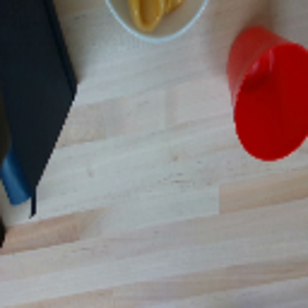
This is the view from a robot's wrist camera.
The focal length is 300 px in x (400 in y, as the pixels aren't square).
Of the cup at pixel (270, 97) and the bowl at pixel (181, 25), the lower depth value goes to the bowl.
Relative to the camera, the point at (20, 263) sits at a depth of 435 millimetres.
The point at (109, 150) is at a depth of 365 millimetres.
The estimated distance from the cup at pixel (270, 97) to the point at (109, 150) is 190 millimetres.
